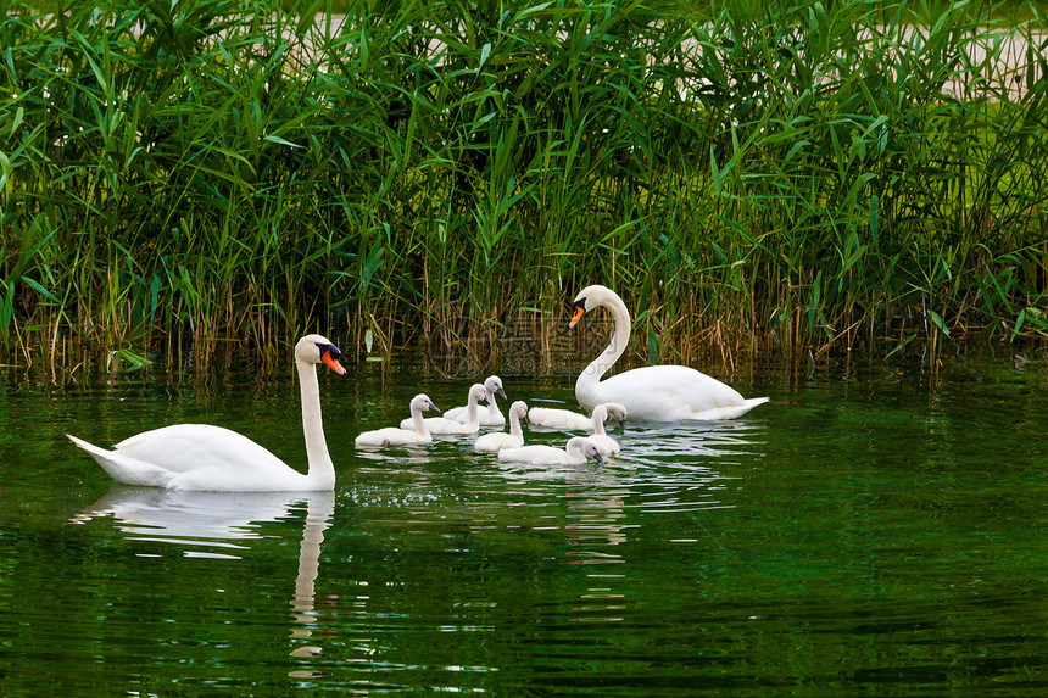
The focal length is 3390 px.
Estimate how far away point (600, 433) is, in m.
17.875
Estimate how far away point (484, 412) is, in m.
19.297
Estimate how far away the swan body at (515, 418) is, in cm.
1734.4
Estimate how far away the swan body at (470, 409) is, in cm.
1879.7
